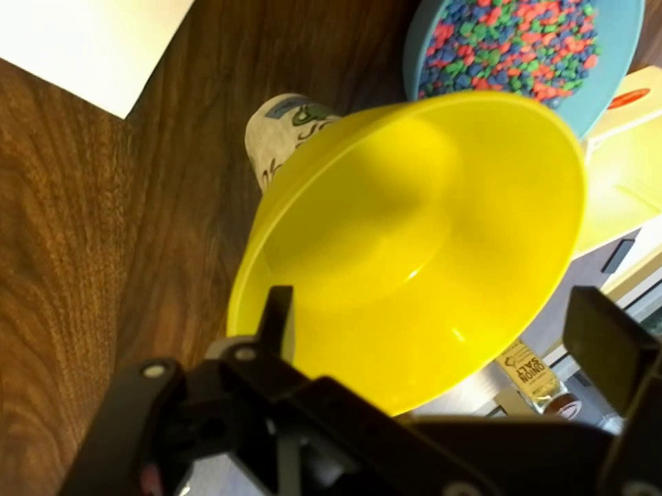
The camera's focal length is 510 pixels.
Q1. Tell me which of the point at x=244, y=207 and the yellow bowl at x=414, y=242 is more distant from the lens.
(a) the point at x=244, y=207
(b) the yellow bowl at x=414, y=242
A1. (a)

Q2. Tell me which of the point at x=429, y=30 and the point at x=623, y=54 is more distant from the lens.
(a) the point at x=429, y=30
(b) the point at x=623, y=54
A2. (b)

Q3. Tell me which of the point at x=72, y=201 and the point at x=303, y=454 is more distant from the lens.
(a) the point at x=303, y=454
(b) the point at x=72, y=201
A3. (b)

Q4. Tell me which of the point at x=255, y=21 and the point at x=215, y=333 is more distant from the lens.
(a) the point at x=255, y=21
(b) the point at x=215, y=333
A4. (b)

